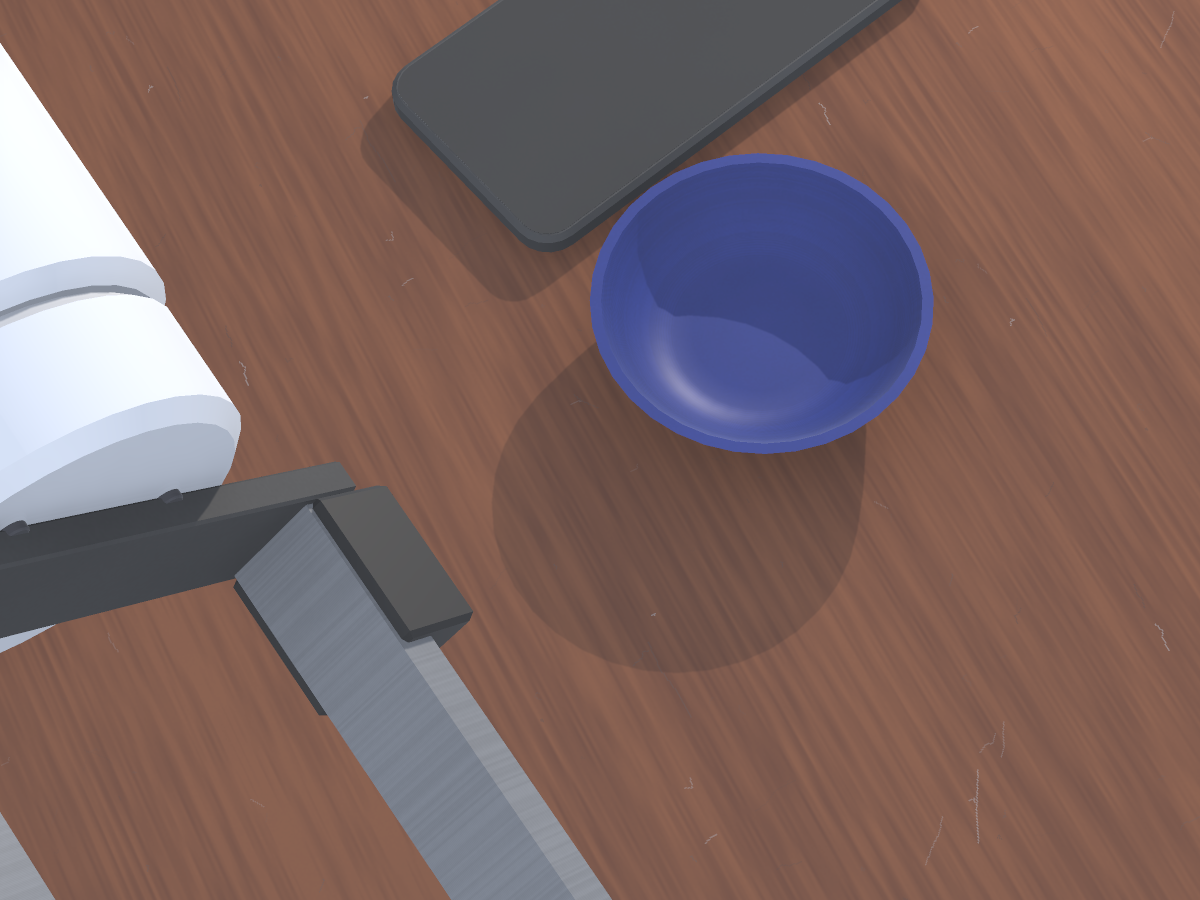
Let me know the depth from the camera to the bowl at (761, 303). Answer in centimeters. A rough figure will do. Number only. 74
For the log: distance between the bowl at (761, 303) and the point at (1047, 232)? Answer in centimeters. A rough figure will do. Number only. 8
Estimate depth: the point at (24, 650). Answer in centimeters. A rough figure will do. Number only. 71
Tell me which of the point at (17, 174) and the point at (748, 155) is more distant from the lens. point at (748, 155)
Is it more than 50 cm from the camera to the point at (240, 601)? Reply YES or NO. YES
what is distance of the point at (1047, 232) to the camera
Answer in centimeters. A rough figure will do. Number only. 75
